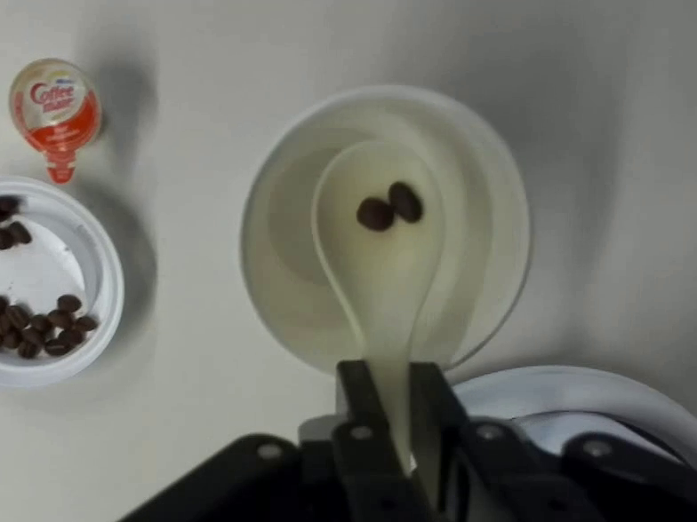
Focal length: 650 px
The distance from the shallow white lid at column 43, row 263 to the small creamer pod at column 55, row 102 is 8 cm.
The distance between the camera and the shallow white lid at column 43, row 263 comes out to 30 cm.
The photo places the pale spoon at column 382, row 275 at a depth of 18 cm.
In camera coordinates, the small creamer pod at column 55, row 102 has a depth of 26 cm.
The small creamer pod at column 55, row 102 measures 3 cm across.
